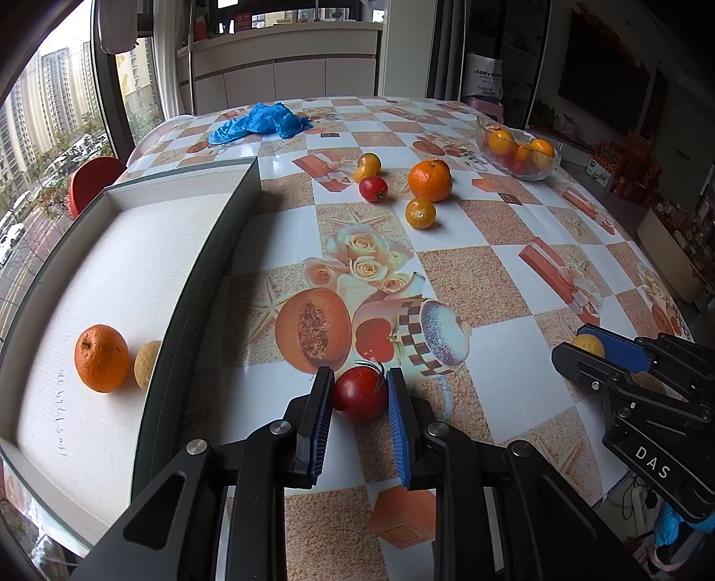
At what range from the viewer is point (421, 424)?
84 mm

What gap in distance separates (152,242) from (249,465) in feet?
0.707

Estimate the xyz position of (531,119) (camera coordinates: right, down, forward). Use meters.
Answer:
(1.537, -1.666, 1.697)

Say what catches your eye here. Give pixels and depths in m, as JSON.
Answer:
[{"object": "yellow lemon", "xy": [146, 364], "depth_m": 0.099}, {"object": "shallow white box", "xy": [134, 268], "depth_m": 0.164}, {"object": "red tomato", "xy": [360, 393], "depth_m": 0.109}]

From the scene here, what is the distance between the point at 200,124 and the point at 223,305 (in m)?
0.522

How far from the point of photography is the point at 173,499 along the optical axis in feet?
0.155

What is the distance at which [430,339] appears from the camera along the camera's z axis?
14.6 cm

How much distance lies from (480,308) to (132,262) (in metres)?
0.266

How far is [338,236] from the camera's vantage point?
0.631ft

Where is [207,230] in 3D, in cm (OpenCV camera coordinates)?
(-12.3, -6.0, 19.1)

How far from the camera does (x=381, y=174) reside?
257mm

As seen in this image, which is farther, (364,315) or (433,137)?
(433,137)

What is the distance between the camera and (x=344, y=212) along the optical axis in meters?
0.210

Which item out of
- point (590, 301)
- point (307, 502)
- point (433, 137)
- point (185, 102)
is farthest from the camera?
point (185, 102)

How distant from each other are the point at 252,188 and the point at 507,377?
232 millimetres

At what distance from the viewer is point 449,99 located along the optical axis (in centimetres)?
124.5

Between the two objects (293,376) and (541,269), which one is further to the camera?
(541,269)

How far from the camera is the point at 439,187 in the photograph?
0.210m
